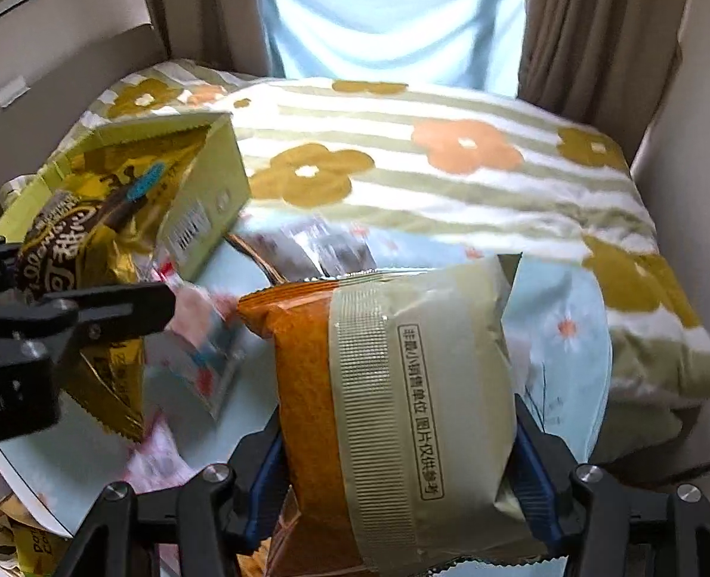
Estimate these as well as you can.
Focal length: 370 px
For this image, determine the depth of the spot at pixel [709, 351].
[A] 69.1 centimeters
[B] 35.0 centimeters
B
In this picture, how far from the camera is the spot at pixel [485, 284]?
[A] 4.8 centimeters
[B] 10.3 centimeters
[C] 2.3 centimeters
B
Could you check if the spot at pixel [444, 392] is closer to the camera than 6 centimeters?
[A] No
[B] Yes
A
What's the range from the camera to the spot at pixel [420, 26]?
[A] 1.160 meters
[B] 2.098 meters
A
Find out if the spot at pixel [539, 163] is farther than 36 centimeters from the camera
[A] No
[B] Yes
B
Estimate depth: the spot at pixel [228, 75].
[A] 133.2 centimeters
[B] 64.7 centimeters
A
